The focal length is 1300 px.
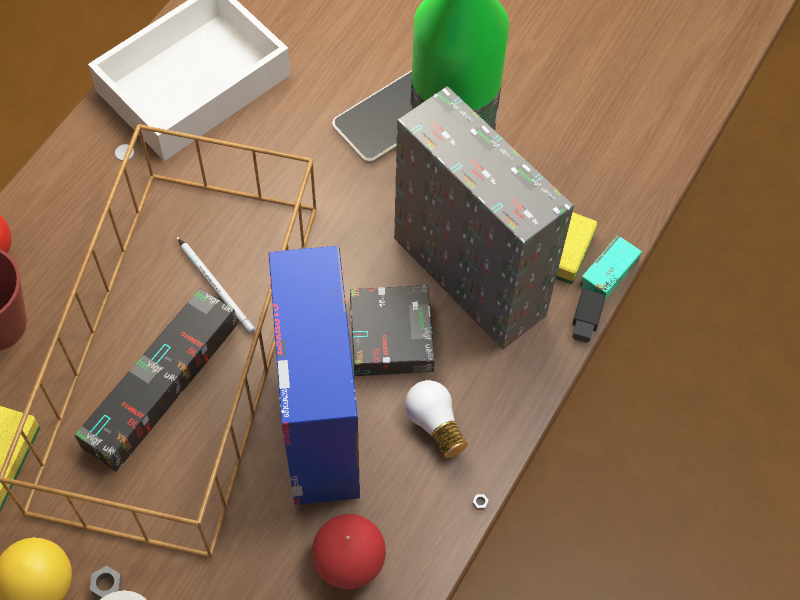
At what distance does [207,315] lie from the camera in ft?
4.187

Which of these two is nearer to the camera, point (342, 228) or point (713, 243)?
point (342, 228)

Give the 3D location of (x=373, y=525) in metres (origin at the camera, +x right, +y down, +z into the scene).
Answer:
(-0.024, 0.202, 1.166)

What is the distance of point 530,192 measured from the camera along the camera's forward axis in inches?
44.99

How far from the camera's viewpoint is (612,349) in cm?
228.7

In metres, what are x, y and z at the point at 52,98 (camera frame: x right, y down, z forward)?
(-0.672, -0.390, 2.523)

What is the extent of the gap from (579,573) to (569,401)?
301mm

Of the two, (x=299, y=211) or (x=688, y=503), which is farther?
(x=688, y=503)

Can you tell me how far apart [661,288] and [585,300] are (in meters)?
1.072

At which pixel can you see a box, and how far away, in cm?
(478, 216), 116.0 cm

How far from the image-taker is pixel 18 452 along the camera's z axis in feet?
3.994

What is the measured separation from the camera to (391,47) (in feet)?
4.861

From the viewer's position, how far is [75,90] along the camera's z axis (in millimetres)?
2533

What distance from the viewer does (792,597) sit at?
2.083 metres

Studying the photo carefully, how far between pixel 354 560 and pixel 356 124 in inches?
19.84

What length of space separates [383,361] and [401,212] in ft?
0.501

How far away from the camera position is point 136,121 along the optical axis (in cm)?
139.3
